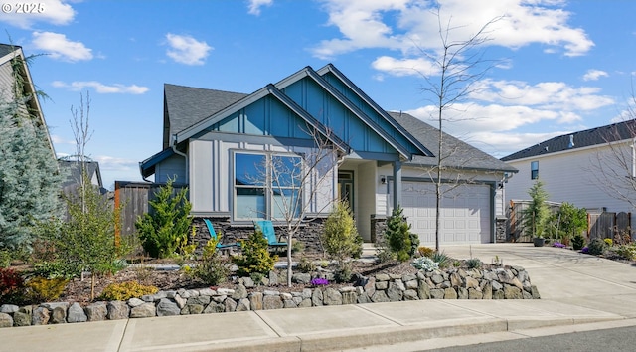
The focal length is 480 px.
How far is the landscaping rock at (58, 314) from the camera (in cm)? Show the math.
Opposite edges: (58, 305), (58, 323)
Physical size ≈ 25.7 cm
Size in pixels = 323 - 305 = 18 px
Depth = focal length · physical size / size in pixels = 480 · 25.7 / 18 = 685.3 cm
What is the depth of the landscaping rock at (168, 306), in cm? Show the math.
Opposite edges: (156, 310), (180, 310)
Physical size ≈ 35.8 cm
Size in pixels = 180 - 156 = 24 px
Depth = focal length · physical size / size in pixels = 480 · 35.8 / 24 = 716.0 cm
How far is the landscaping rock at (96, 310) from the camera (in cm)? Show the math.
Opposite edges: (84, 310), (107, 310)
Physical size ≈ 32.2 cm
Size in pixels = 107 - 84 = 23 px
Depth = focal length · physical size / size in pixels = 480 · 32.2 / 23 = 672.0 cm
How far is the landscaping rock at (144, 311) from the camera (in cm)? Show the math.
Opposite edges: (130, 311), (156, 309)
Physical size ≈ 38.1 cm
Size in pixels = √((156 - 130)² + (311 - 309)²) = 26 px
Depth = focal length · physical size / size in pixels = 480 · 38.1 / 26 = 703.4 cm
